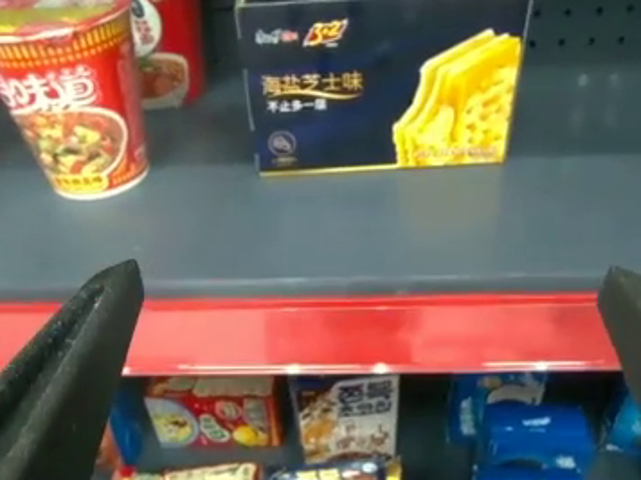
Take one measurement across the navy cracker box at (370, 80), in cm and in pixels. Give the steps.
Actual size ≈ 14.8 cm
Edge pixels: (245, 80), (517, 80)
Size in pixels = 517 − 245 = 272 px
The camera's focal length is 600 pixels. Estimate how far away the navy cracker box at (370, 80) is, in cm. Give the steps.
Distance from the camera = focal length × actual size / size in pixels = 600 × 14.8 / 272 = 32.6 cm
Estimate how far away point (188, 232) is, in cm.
31.8
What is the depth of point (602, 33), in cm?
45.9
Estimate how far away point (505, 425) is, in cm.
53.2
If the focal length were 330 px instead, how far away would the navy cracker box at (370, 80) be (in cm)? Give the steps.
Distance from the camera = focal length × actual size / size in pixels = 330 × 14.8 / 272 = 18.0 cm
